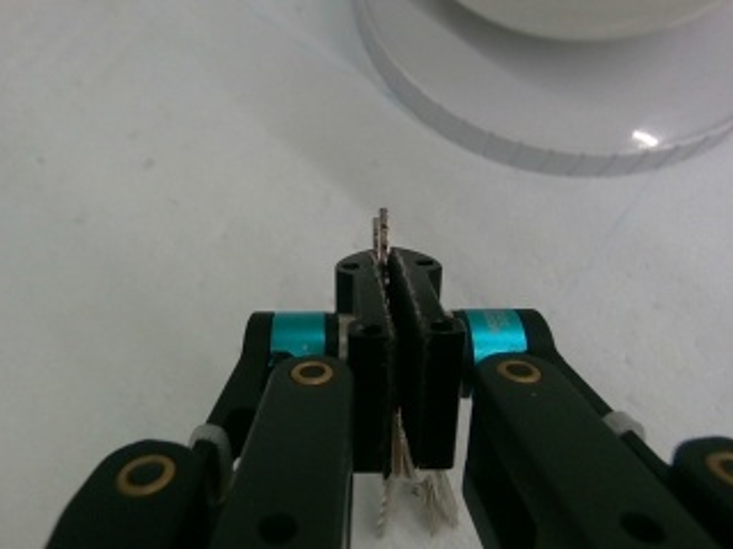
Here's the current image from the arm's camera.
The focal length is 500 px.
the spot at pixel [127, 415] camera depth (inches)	6.4
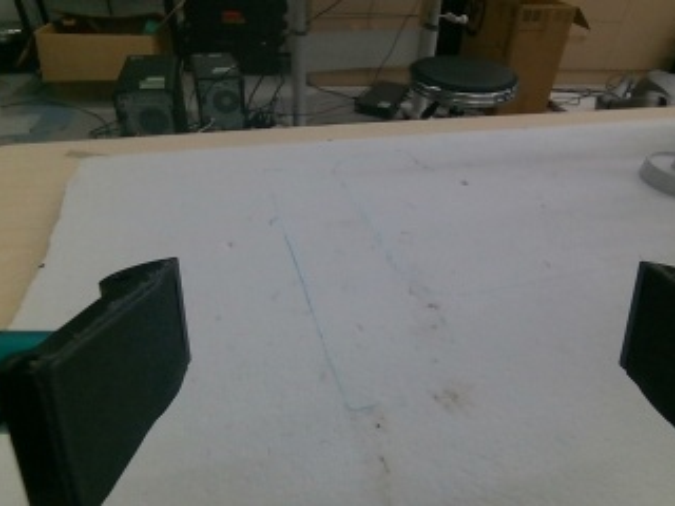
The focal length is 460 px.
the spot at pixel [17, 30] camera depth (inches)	105.1
